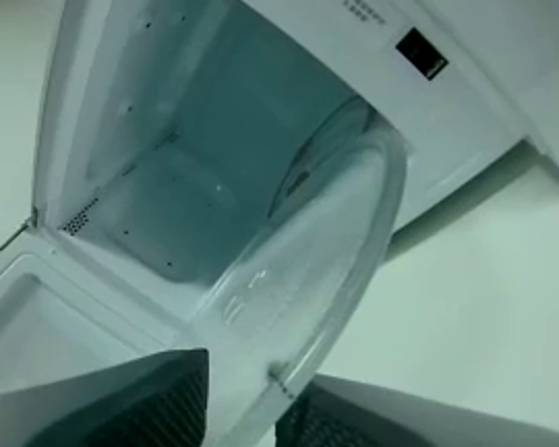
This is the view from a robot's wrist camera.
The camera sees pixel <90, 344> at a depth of 263 mm.
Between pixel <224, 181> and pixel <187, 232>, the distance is 130 mm.
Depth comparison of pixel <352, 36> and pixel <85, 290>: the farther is pixel <85, 290>.
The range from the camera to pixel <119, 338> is 281 mm.
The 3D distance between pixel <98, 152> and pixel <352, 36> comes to 274 mm.
